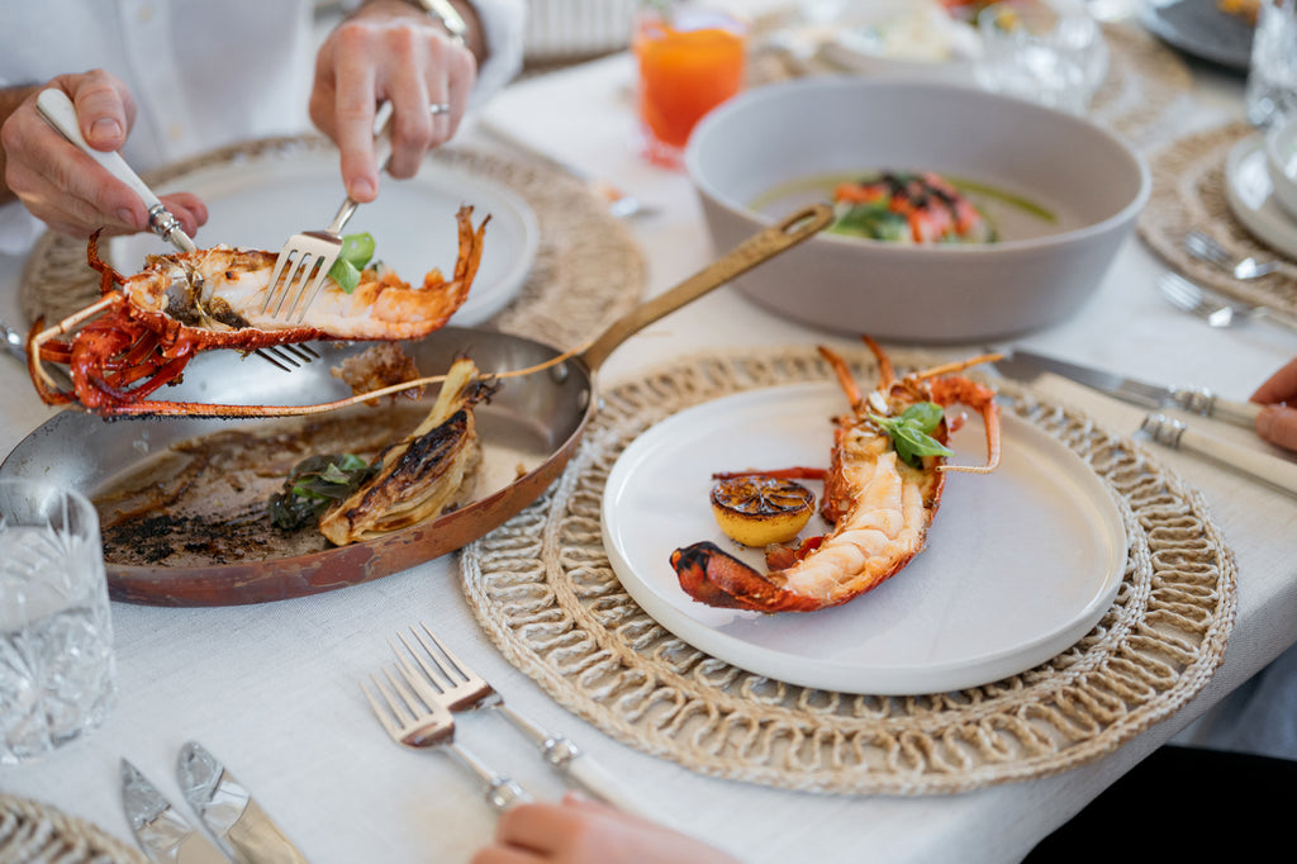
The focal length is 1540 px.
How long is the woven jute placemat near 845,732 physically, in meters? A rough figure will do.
~0.35 m
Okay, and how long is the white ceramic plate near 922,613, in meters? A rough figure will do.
~0.25 m
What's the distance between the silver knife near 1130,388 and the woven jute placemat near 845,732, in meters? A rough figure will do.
~0.34 m
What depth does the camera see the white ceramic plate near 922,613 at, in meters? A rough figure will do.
~0.72 m
